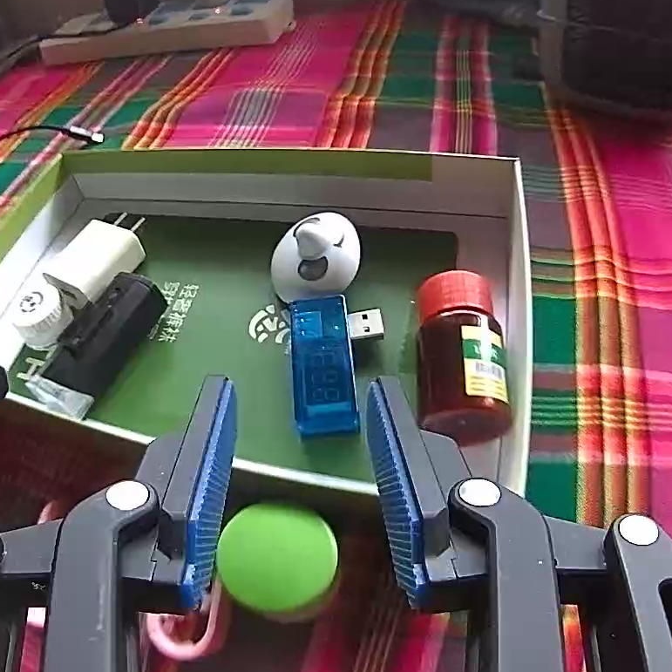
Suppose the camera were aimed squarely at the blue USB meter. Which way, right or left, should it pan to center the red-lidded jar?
Right.
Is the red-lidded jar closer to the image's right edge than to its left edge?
Yes.
